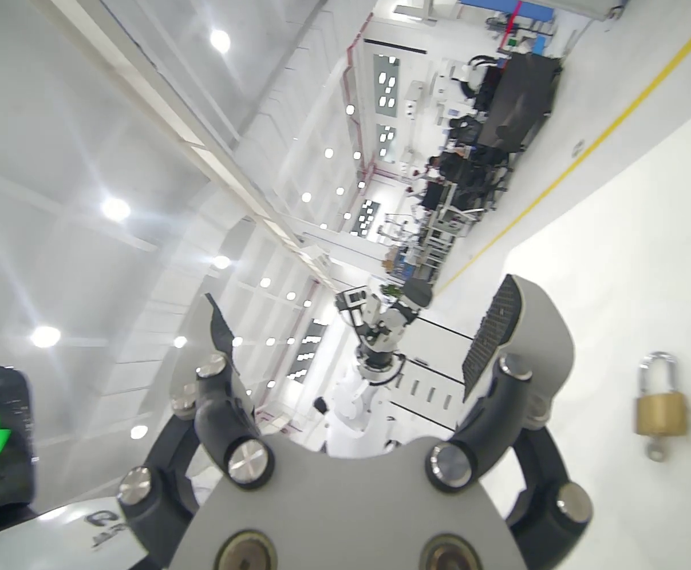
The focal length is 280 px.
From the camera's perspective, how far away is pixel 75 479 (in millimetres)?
3339

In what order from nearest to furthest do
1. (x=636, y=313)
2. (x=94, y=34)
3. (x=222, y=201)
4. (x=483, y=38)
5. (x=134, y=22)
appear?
(x=636, y=313), (x=94, y=34), (x=134, y=22), (x=222, y=201), (x=483, y=38)

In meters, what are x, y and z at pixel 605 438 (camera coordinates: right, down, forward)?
(0.273, 0.162, 0.275)

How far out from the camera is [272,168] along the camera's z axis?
4.754m

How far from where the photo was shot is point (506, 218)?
3.561 meters

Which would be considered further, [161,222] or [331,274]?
[331,274]

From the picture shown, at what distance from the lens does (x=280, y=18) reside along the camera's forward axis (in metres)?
4.113

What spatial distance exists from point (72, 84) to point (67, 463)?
176.03 inches

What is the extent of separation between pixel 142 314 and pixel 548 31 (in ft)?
26.211

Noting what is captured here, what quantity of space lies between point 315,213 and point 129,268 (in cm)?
435.4

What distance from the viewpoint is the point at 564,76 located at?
120.24 inches

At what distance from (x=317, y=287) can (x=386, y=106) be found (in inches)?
203.13

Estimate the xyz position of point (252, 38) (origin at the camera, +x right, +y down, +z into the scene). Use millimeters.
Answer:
(-1394, -3747, 3808)

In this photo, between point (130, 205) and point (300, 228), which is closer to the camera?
point (130, 205)

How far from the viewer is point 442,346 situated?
77.15 inches

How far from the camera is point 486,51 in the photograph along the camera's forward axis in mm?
5301

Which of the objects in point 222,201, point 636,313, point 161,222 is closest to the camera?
point 636,313

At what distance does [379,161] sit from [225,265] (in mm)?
5493

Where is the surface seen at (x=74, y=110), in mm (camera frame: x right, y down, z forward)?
(-2612, -1680, 2288)

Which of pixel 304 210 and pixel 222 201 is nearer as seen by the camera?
pixel 222 201

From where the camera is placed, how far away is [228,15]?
334.7 centimetres

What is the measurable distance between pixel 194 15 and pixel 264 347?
5.911 metres

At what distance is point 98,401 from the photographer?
3.301m
